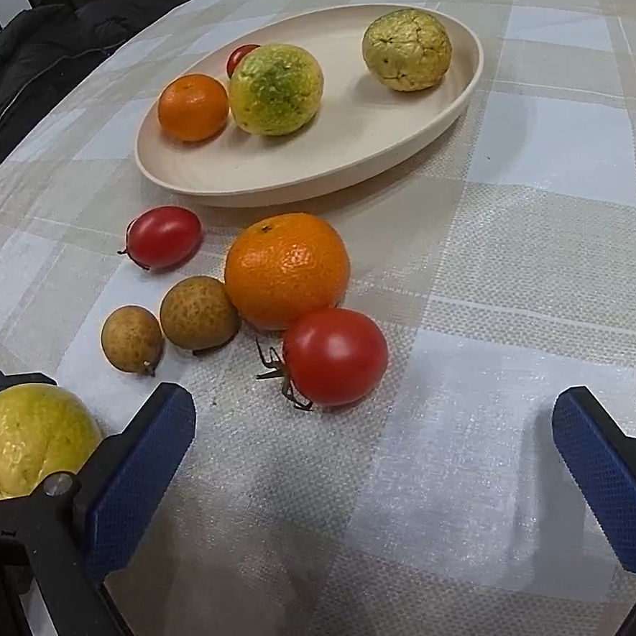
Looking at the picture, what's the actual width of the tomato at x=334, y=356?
~0.032 m
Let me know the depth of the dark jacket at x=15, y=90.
~0.571 m
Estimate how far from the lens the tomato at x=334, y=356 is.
~0.127 m
